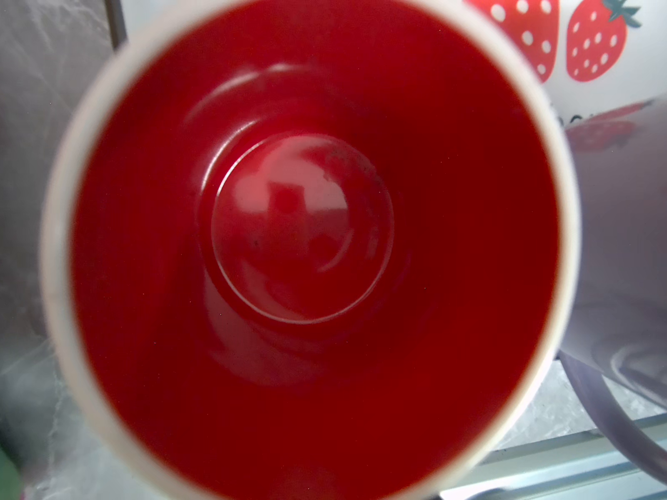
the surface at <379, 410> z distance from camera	73 mm
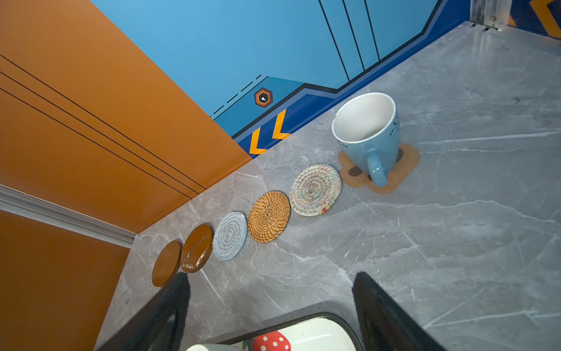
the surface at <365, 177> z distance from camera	333 mm
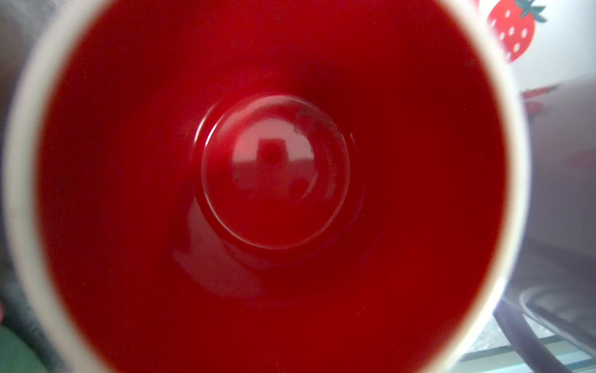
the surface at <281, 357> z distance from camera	57 mm
